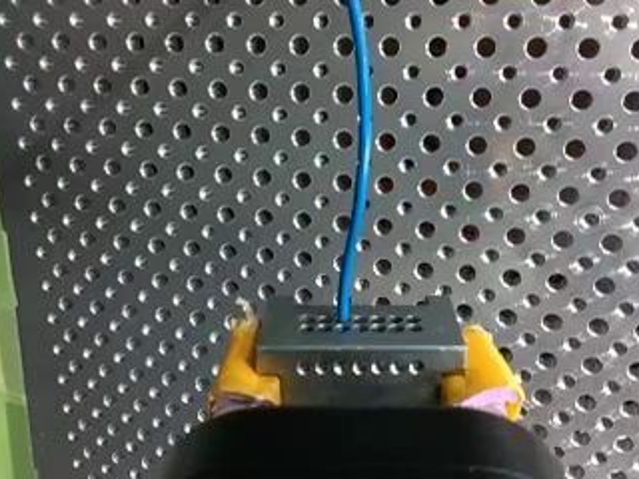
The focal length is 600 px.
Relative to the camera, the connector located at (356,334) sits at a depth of 5 inches.
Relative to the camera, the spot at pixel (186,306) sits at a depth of 13 inches.
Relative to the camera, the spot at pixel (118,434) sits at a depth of 14 inches.
